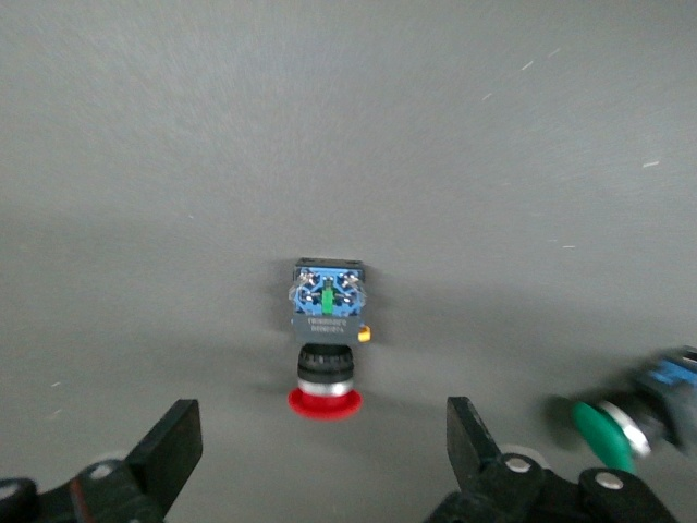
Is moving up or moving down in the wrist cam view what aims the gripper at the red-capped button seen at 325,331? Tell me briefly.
Direction: up.

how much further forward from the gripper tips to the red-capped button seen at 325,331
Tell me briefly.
Around 4.1 centimetres forward.

